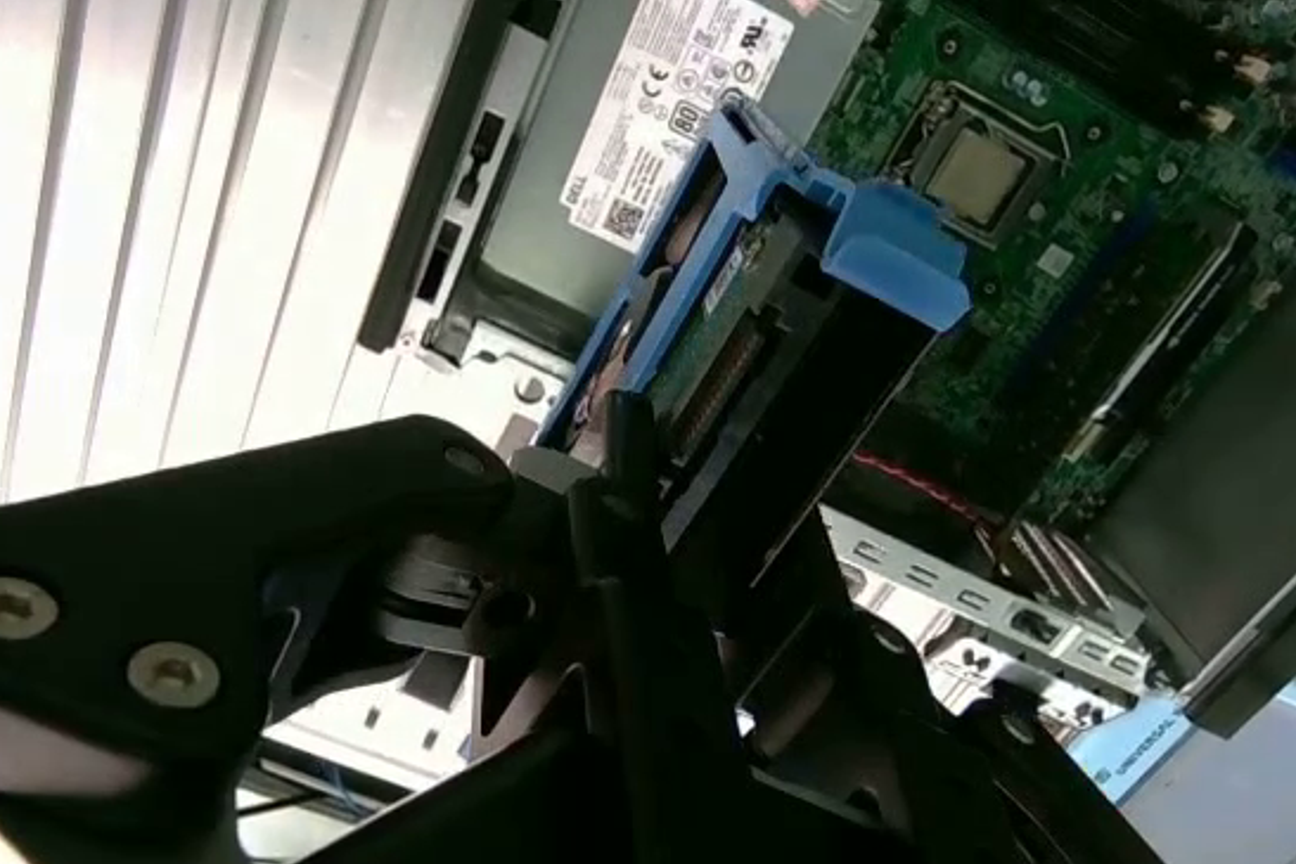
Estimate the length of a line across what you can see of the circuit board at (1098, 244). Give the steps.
Physical size ≈ 20.3 cm
Opposite edges: (1098, 86), (1098, 510)
Size in pixels = 510 − 86 = 424 px
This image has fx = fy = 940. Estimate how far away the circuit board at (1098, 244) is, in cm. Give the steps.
Distance from the camera = focal length × physical size / size in pixels = 940 × 20.3 / 424 = 45.0 cm
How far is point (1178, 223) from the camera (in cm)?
38.7
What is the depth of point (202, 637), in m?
0.074
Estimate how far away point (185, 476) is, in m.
0.088
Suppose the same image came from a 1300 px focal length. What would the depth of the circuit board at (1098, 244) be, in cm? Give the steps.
Distance from the camera = focal length × physical size / size in pixels = 1300 × 20.3 / 424 = 62.2 cm
